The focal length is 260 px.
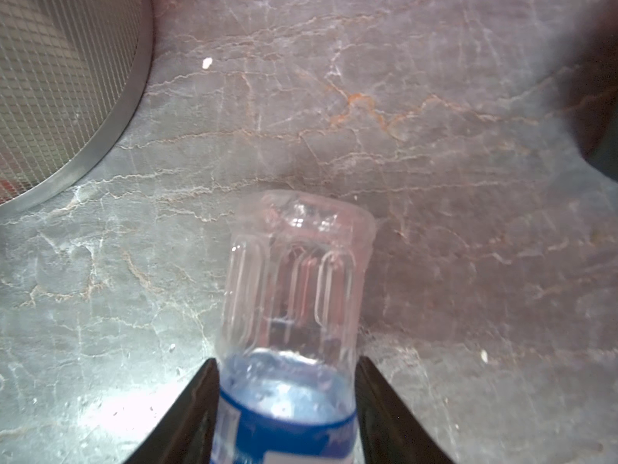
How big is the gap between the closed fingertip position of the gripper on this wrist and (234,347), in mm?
56

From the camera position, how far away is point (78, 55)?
0.101 meters

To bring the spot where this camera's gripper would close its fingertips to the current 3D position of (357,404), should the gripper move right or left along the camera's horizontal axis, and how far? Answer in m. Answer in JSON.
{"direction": "right", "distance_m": 0.027}

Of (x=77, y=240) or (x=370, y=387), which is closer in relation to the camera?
(x=370, y=387)

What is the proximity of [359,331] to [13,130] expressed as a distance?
7.34 inches

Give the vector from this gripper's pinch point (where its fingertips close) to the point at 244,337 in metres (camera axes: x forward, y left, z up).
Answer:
(0.045, 0.025, -0.005)

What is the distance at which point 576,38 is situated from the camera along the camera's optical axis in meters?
0.186

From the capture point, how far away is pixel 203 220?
0.148m

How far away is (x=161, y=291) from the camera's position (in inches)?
5.59

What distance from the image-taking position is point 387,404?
0.242 feet

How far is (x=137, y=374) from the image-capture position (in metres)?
0.138

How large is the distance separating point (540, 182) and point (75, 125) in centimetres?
26.4

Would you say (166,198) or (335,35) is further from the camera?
(335,35)

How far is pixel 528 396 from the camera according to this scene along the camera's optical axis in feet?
0.544

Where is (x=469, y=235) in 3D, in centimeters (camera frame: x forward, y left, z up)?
(16.8, -9.6, -0.2)

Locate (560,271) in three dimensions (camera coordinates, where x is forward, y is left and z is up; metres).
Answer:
(0.173, -0.150, -0.022)

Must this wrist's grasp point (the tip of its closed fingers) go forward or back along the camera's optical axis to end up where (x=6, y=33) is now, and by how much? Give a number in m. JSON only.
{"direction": "back", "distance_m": 0.018}

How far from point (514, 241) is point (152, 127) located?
0.749 feet

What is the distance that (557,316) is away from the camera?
171 mm

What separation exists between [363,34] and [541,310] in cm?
19.1

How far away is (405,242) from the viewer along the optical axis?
16.2 centimetres

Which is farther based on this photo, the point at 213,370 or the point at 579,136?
the point at 579,136

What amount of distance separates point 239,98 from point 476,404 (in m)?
0.218

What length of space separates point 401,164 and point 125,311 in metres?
0.181

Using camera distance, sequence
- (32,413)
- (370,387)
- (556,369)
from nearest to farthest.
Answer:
1. (370,387)
2. (32,413)
3. (556,369)

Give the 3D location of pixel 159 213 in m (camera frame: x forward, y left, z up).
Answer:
(0.144, 0.088, 0.010)

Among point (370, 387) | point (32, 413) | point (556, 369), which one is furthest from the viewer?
point (556, 369)
